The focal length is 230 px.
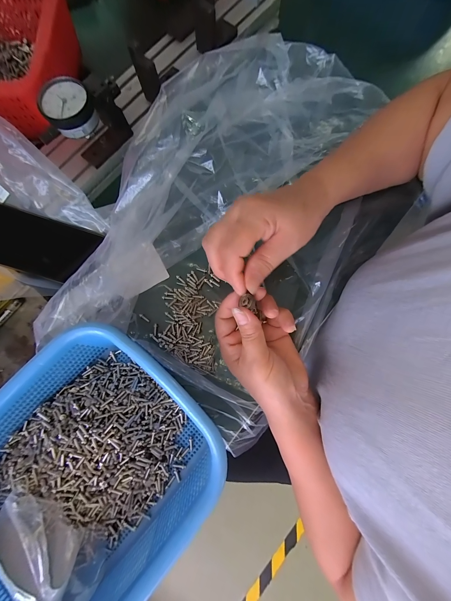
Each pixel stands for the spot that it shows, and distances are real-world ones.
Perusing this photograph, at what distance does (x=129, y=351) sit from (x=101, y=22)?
26.95 inches

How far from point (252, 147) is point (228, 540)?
1319 millimetres

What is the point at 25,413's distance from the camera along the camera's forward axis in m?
0.245

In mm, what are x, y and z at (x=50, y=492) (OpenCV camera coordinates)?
(-168, 185, 219)

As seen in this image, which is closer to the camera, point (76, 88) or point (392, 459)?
point (392, 459)

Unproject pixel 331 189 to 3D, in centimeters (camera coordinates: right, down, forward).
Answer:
(9.9, -10.4, 21.4)

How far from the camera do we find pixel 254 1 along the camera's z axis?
314mm

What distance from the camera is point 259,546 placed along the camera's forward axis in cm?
89.6

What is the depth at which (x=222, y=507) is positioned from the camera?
94.0 centimetres

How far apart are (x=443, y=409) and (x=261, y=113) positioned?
0.368 m

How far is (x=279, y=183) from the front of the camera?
0.926ft

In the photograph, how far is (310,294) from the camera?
26.1cm

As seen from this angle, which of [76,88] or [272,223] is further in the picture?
[76,88]

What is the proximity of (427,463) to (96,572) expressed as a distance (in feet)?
1.031

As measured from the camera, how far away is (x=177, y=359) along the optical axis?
0.273m

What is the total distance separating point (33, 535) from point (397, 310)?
36.4cm

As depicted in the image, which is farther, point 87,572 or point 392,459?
point 87,572

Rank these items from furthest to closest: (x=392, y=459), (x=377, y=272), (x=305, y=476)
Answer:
(x=305, y=476) > (x=377, y=272) > (x=392, y=459)

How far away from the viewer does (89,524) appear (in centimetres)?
23.0

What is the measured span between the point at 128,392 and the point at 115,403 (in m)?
0.016

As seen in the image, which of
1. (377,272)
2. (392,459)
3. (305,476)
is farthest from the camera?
(305,476)

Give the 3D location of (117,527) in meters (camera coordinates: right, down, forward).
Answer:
(-0.116, 0.242, 0.243)

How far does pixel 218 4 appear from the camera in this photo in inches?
14.19
